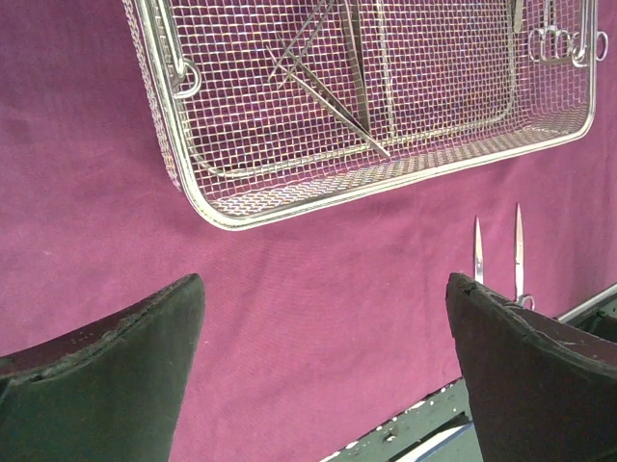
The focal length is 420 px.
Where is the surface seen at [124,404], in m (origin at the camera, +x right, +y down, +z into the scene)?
(-0.041, 0.039, 0.093)

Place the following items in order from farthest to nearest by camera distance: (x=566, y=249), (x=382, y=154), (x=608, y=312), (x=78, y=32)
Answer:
(x=608, y=312) > (x=566, y=249) > (x=382, y=154) > (x=78, y=32)

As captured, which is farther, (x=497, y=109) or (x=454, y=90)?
(x=497, y=109)

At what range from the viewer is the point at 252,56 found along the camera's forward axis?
0.857 feet

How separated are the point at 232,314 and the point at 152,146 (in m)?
0.118

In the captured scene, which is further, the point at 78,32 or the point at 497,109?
the point at 497,109

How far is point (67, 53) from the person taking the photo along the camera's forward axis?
0.215 m

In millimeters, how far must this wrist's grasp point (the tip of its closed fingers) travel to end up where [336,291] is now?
174

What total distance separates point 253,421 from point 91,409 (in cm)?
24.4

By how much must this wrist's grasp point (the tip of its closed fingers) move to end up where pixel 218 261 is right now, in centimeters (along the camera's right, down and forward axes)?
(-6.4, 0.1, 12.1)

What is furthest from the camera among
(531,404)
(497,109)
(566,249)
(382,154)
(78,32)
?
(566,249)

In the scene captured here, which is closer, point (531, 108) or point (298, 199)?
point (298, 199)

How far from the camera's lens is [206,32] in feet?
0.804

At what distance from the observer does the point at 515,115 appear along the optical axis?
384mm

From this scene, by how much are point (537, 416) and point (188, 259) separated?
0.217m

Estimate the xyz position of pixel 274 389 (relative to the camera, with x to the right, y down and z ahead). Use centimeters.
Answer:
(-2.5, 11.7, 30.6)

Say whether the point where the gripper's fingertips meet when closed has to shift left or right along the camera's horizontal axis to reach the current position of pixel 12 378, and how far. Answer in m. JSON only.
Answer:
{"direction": "left", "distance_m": 0.049}

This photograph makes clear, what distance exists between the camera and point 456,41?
339mm

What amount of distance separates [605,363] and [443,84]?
313mm

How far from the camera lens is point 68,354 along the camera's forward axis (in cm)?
8.0

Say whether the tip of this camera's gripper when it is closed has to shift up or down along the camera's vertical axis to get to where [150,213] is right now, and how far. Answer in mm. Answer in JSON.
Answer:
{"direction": "up", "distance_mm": 29}

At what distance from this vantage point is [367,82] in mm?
301

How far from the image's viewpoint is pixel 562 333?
0.284 ft

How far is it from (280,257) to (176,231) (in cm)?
7.2

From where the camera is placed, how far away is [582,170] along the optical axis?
0.462m

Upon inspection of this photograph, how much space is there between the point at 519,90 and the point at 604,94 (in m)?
0.163

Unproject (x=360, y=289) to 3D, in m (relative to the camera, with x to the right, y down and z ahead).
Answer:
(0.042, 0.047, 0.331)
